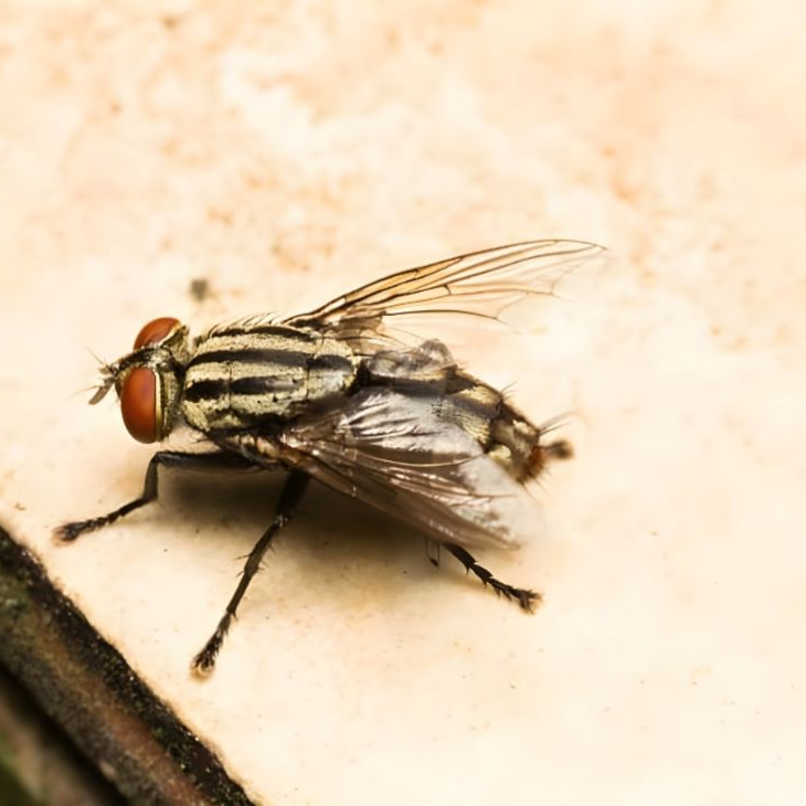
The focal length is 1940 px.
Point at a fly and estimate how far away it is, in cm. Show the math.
Location: (354, 407)
Endpoints: (92, 399), (565, 442)
Size in pixels = √((565 - 92)² + (442 - 399)²) = 475 px
Physical size ≈ 1.1 cm
Distance from the camera = focal length × physical size / size in pixels = 1940 × 1.1 / 475 = 4.5 cm
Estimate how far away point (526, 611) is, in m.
0.045
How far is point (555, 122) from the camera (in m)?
0.051
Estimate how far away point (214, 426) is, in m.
0.045
